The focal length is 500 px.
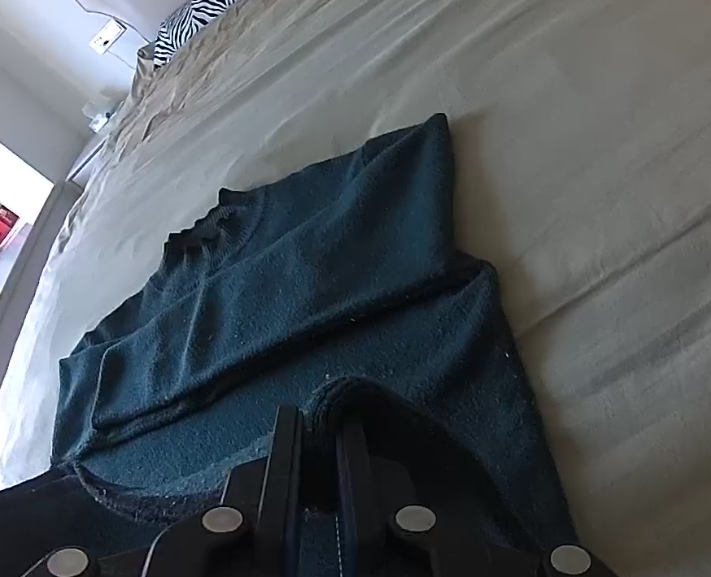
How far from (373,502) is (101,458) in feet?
1.50

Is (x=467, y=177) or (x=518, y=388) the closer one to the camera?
(x=518, y=388)

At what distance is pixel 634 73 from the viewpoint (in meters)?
0.30

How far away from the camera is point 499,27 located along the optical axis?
406 millimetres

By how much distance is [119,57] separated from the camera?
207.3 cm

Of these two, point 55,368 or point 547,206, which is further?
point 55,368

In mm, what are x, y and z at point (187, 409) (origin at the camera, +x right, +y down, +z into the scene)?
(-139, 101, 393)

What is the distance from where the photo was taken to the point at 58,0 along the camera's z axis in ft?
5.97

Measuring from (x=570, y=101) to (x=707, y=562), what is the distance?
1.004 ft

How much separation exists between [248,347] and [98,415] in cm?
22.2

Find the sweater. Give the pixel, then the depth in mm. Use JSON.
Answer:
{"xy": [298, 289], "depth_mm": 379}

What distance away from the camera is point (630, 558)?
0.17 metres

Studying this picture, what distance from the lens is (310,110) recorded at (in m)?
0.54

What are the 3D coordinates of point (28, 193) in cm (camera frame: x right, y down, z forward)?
(-168.2, -50.3, 217.3)

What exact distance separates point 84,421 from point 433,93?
0.50m

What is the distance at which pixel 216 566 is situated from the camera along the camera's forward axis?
0.229 ft

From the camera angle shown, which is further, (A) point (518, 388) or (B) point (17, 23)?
(B) point (17, 23)

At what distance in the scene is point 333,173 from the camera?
447 millimetres
